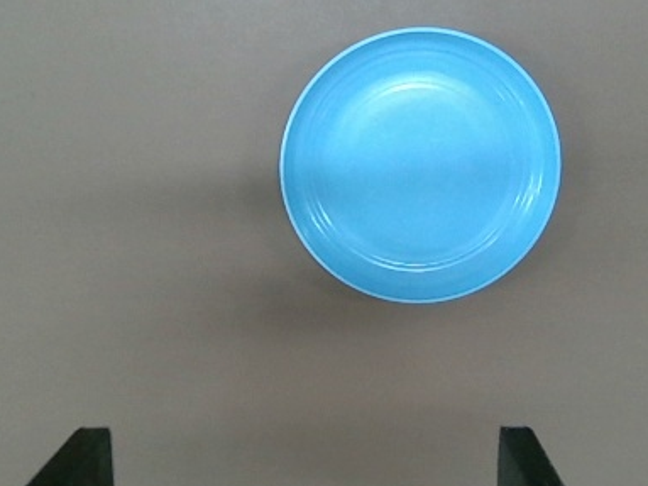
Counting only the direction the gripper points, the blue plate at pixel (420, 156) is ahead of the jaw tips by 32.0 centimetres.
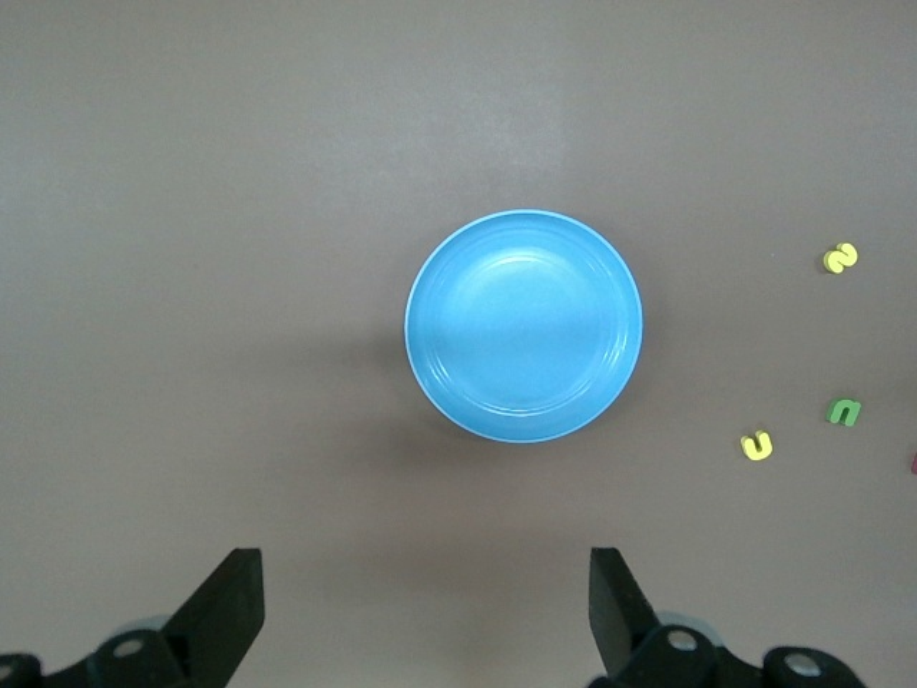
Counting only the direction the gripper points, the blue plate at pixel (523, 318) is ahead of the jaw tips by 32.0 centimetres.
